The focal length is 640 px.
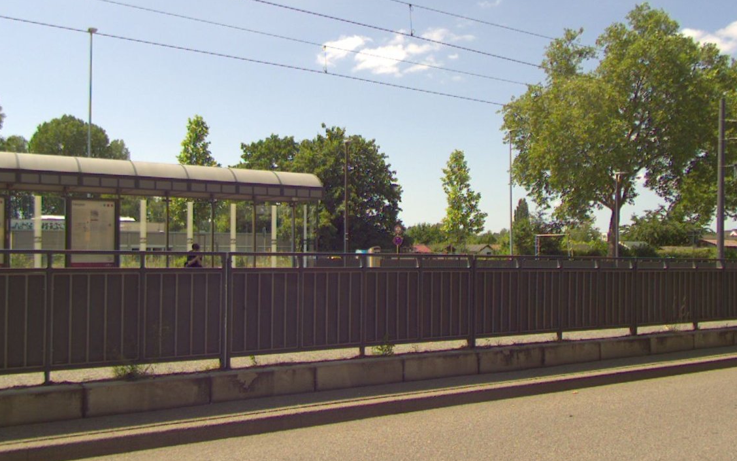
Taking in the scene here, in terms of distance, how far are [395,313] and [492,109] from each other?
5053 centimetres

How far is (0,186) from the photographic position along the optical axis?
15.3 meters

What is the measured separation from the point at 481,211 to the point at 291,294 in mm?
41102

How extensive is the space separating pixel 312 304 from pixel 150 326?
1.56 m

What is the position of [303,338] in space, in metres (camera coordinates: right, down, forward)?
(-0.60, 0.95, 5.83)

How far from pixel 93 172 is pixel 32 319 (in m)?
11.5

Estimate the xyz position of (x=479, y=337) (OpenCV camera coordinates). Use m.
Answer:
(1.16, 1.10, 7.03)

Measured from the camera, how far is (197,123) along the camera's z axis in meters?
36.1

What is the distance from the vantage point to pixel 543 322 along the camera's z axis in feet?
25.2

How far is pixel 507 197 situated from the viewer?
47.7 metres

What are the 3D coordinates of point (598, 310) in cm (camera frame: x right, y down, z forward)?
(281, 96, 834)

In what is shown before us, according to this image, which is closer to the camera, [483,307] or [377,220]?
[483,307]

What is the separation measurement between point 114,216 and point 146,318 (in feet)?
42.7

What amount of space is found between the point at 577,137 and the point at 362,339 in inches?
1743

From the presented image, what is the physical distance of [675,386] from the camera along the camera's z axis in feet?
24.2

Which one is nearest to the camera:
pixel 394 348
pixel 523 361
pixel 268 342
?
pixel 268 342

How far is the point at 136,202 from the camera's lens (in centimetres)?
1727

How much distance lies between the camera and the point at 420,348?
271 inches

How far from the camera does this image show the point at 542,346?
7533 mm

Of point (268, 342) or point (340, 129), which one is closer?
point (268, 342)

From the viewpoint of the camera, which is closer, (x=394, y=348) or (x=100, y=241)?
(x=394, y=348)

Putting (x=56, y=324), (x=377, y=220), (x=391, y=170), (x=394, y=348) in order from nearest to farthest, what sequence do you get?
(x=56, y=324), (x=394, y=348), (x=377, y=220), (x=391, y=170)

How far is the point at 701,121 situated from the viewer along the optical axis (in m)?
47.0
